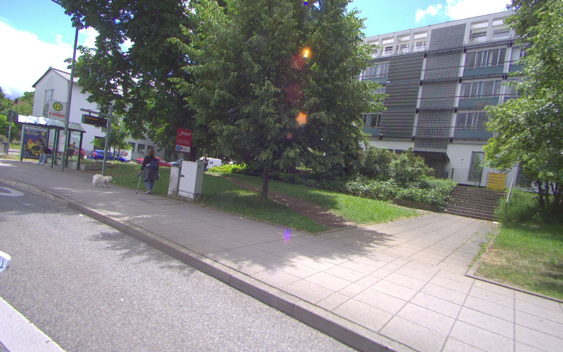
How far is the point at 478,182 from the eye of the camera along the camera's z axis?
28.7 metres

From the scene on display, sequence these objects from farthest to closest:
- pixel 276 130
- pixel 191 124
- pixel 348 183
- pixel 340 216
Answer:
pixel 348 183 → pixel 191 124 → pixel 340 216 → pixel 276 130

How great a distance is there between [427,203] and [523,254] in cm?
1025

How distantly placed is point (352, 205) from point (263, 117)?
20.6ft

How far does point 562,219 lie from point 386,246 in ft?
35.9

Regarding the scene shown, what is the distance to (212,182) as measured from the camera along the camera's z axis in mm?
14400

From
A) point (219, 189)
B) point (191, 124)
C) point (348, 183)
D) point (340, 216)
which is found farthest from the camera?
point (348, 183)

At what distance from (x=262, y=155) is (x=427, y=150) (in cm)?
2902

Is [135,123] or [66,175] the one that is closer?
[66,175]

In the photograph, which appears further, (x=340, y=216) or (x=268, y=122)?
(x=340, y=216)

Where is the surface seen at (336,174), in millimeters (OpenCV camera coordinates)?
(4115, -712, 22259)

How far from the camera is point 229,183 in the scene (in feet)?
50.1

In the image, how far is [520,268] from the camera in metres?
5.60

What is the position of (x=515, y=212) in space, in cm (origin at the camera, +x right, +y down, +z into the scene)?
(1162, 138, 1446)

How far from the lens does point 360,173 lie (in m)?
23.0

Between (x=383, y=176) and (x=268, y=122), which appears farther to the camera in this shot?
(x=383, y=176)

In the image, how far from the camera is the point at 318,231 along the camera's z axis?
7.11 meters

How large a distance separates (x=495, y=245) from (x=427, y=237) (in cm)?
165

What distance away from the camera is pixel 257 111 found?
799 centimetres

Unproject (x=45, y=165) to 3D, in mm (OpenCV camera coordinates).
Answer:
(-14647, -1095, 17819)

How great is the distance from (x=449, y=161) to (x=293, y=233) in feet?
95.6

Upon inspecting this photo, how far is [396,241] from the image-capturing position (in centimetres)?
709

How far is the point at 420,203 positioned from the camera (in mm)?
17141
